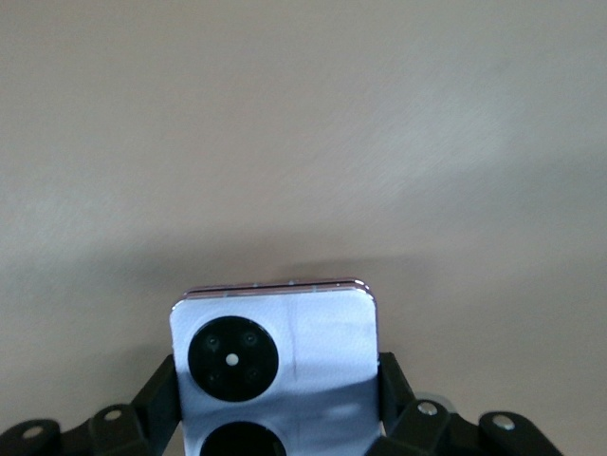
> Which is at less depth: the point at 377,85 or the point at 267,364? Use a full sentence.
In the depth comparison of the point at 377,85 and the point at 267,364, the closer one is the point at 267,364.
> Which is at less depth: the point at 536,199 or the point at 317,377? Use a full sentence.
In the depth comparison of the point at 536,199 and the point at 317,377, the closer one is the point at 317,377.
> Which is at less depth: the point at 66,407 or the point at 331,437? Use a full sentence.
In the depth comparison of the point at 66,407 and the point at 331,437, the closer one is the point at 331,437.
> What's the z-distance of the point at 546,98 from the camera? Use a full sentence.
The camera sees the point at 546,98 at a depth of 18.5 centimeters.
